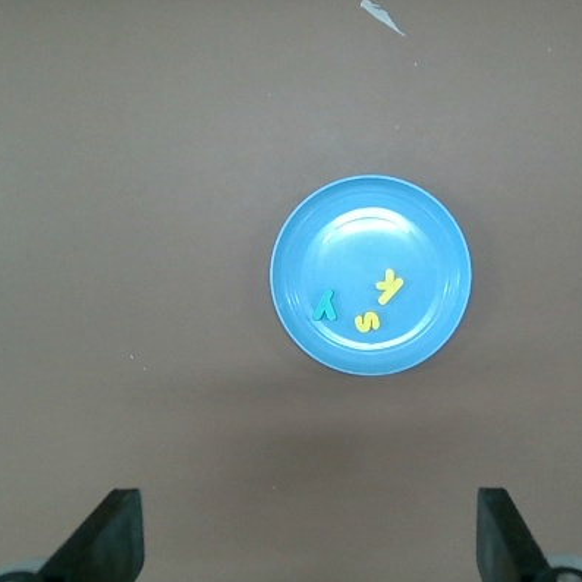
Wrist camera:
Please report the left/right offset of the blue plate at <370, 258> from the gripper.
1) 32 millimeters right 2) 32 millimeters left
1
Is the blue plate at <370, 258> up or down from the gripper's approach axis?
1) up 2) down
1
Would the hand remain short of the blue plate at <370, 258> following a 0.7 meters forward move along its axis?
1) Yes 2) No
2
